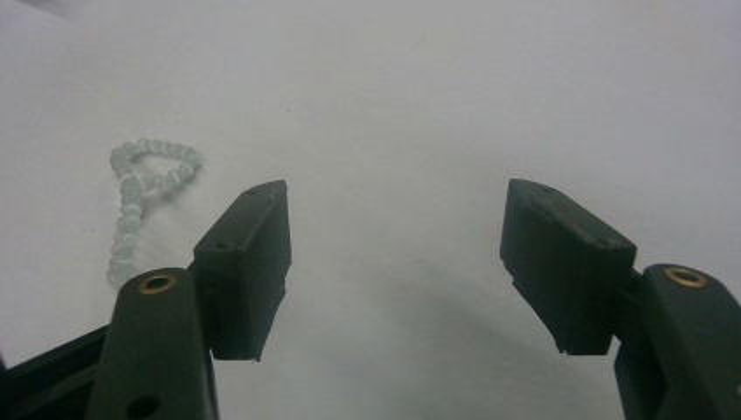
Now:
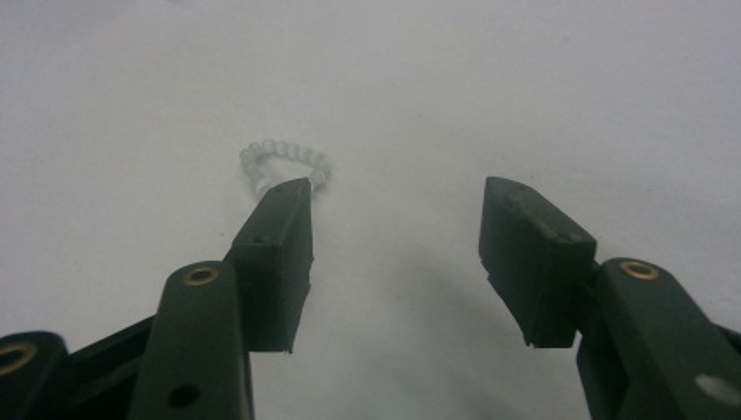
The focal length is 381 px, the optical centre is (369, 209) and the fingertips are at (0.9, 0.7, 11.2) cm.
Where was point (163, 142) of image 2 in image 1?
[38, 148]
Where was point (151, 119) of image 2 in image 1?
[27, 127]
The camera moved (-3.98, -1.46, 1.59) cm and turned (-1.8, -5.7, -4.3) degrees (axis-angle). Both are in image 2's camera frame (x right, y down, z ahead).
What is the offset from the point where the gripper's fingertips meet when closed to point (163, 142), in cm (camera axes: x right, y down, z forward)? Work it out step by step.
Same point in image 1: (38, 148)
Lens distortion: small
With the camera's turn undone = (38, 148) rotated by (1.8, 5.7, 4.3) degrees = (103, 119)
Disparity in x = 103 - 163 = -60 px
Pixels from centre = 103 - 369 = -266 px
Depth = (focal length * move right - pixels from centre * move ahead) / disparity = (381 * (-3.98) - (-266) * 1.59) / (-60) = (-1516.38 - (-422.94)) / (-60) = -1093.44 / (-60) = 18.2 cm
Right of the camera = (x - centre x) * depth / focal length = (163 - 369) * 18.2 / 381 = -9.8 cm
Down from the camera = (y - centre y) * depth / focal length = (142 - 209) * 18.2 / 381 = -3.2 cm
Offset = (right, down, depth) - fingertips = (-9.8, -3.2, 18.2) - (0.9, 0.7, 11.2) = (-10.7, -3.9, 7.0) cm
Between the fingers? no
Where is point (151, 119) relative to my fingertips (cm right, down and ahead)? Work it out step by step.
Same point in image 1: (27, 127)
Lens distortion: small
With the camera's turn undone = (27, 127) rotated by (1.8, 5.7, 4.3) degrees = (95, 99)
Disparity in x = 95 - 151 = -56 px
Pixels from centre = 95 - 369 = -274 px
Depth = (focal length * move right - pixels from centre * move ahead) / disparity = (381 * (-3.98) - (-274) * 1.59) / (-56) = (-1516.38 - (-435.66)) / (-56) = -1080.72 / (-56) = 19.3 cm
Right of the camera ~ -11.2 cm
Down from the camera ~ -4.6 cm
Offset = (right, down, depth) - fingertips = (-11.2, -4.6, 19.3) - (0.9, 0.7, 11.2) = (-12.1, -5.3, 8.1) cm
Between the fingers? no
